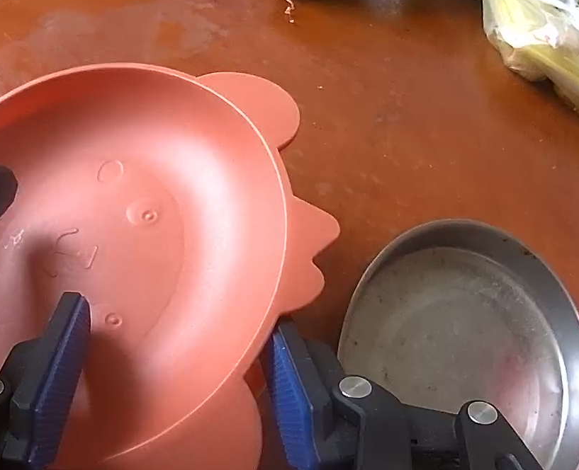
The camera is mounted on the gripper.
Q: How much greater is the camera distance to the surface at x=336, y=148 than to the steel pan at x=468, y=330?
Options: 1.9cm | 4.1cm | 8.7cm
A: 4.1cm
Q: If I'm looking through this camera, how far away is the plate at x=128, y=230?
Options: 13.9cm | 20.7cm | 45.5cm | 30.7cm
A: 13.9cm
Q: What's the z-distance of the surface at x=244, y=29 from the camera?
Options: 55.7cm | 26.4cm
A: 26.4cm
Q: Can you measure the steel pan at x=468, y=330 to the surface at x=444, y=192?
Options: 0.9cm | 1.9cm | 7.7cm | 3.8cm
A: 7.7cm
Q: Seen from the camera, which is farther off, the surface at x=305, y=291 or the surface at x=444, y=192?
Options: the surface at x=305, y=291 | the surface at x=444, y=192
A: the surface at x=444, y=192
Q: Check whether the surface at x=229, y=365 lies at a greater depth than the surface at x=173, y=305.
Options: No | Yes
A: No
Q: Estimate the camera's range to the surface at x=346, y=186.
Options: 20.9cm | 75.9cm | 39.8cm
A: 20.9cm
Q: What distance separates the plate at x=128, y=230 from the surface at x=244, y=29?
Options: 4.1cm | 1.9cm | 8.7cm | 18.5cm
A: 18.5cm
